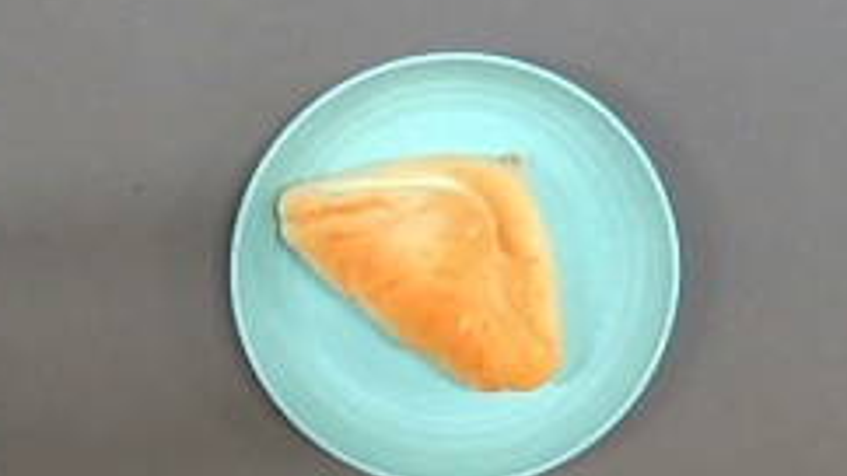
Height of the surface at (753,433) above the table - 0.0 centimeters
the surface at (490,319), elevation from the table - 3.3 centimeters
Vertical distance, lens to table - 60.9 centimeters
